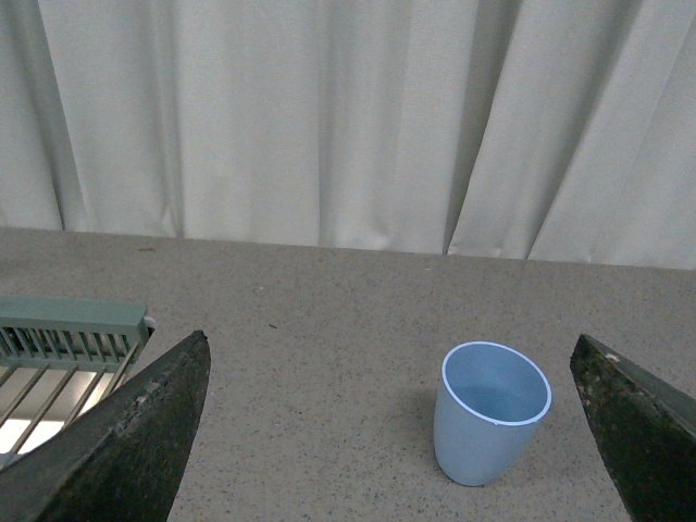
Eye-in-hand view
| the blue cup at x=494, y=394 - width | 7.5 centimetres |
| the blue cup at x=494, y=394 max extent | 11.3 centimetres |
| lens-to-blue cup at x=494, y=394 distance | 37.2 centimetres |
